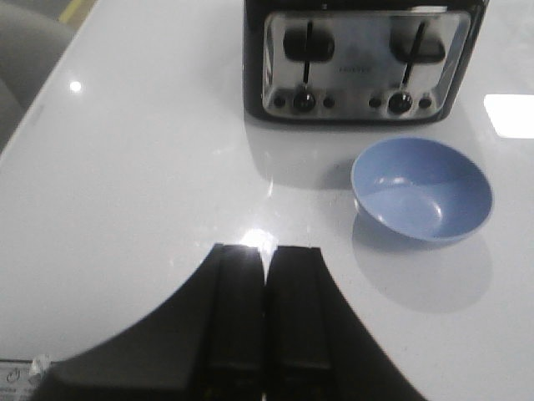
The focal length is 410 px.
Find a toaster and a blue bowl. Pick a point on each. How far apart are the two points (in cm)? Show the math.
Toaster: pixel (379, 62), depth ~ 46.2 cm
Blue bowl: pixel (414, 184), depth ~ 46.6 cm
Offset across the image ~ 14.3 cm
Depth offset = 46.6 - 46.2 = 0.4 cm
Total distance = sqrt(offset across the image**2 + depth offset**2) = sqrt(14.3**2 + 0.4**2) = 14.3 cm
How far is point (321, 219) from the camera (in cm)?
44.7
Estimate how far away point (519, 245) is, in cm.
42.5
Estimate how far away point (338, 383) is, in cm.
6.7
